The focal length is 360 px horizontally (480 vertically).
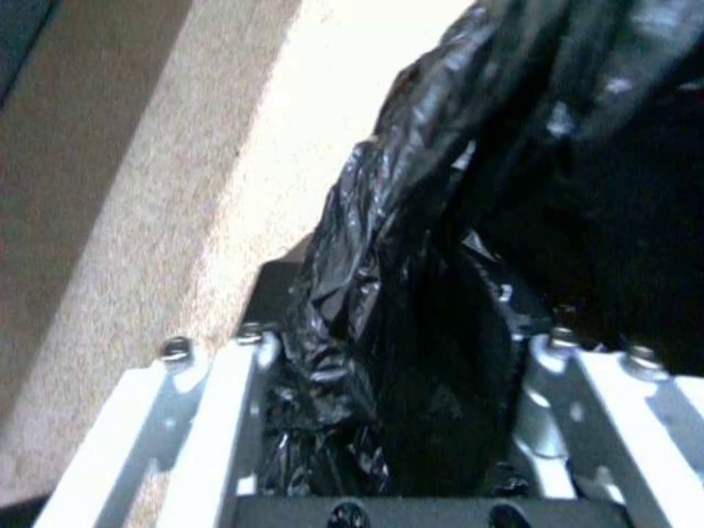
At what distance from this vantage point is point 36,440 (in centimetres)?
38.0

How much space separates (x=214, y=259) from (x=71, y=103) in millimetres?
266

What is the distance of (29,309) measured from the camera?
411 mm

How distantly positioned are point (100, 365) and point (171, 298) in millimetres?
94

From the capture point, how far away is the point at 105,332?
39.3cm

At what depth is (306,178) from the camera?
401mm

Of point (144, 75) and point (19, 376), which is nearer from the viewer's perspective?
point (19, 376)

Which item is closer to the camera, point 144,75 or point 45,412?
point 45,412

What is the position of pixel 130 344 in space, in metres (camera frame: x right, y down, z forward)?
(-0.238, 0.068, 0.386)

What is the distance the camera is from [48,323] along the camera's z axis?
40.5 centimetres

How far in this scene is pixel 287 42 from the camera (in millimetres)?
445

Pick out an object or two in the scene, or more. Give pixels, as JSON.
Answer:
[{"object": "crinkly bag", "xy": [410, 294]}]

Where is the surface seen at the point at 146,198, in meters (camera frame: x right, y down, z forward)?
(-0.241, -0.055, 0.421)

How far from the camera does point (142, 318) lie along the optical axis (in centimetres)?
39.0

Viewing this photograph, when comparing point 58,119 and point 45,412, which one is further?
point 58,119

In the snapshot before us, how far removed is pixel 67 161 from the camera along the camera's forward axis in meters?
0.442

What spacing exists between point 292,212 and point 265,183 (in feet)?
0.140

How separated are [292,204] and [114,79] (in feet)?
0.920
